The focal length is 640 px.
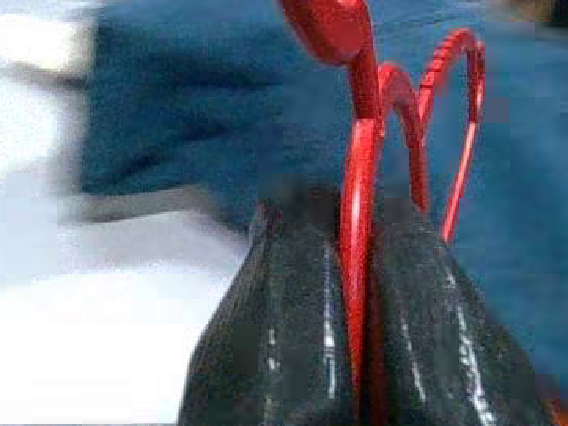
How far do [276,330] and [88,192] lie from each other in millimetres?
296

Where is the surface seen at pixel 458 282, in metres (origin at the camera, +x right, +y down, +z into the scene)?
(0.019, 0.007, 0.070)

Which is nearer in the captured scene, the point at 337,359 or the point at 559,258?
the point at 337,359

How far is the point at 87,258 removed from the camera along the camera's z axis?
342 mm

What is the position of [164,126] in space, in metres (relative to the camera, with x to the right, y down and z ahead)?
(-0.064, -0.046, 0.337)

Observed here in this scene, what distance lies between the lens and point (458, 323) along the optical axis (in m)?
0.065

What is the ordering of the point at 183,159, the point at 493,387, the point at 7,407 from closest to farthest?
1. the point at 493,387
2. the point at 7,407
3. the point at 183,159

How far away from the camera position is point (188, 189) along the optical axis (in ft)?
1.175

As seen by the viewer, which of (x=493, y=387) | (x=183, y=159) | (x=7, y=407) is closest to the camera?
(x=493, y=387)

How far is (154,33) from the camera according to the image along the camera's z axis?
1.044 feet

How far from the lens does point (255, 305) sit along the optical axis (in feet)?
0.221

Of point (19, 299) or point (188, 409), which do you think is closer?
point (188, 409)

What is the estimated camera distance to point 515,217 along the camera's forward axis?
29.0 centimetres

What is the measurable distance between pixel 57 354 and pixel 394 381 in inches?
9.65

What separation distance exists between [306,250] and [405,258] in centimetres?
1.1

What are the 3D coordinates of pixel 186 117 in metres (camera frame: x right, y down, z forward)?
(-0.052, -0.051, 0.337)

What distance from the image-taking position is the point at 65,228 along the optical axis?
1.195 ft

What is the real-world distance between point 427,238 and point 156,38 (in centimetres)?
27.1

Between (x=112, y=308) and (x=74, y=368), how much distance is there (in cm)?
4.0

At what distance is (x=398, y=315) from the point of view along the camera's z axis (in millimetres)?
67

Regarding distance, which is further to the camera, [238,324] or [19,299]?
[19,299]

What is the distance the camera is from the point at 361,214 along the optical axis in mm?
78

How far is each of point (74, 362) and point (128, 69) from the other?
0.140 metres
